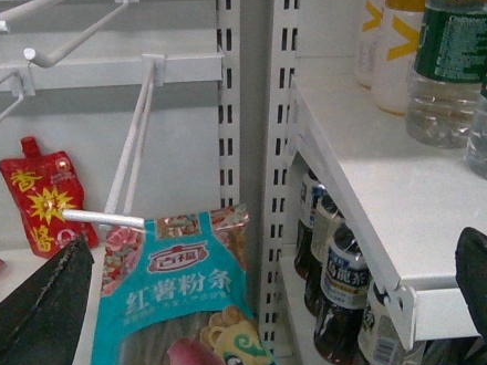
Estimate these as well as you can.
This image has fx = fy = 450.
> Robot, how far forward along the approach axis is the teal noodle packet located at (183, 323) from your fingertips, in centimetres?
23.5
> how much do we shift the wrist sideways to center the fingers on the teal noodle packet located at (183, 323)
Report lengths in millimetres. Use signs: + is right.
-59
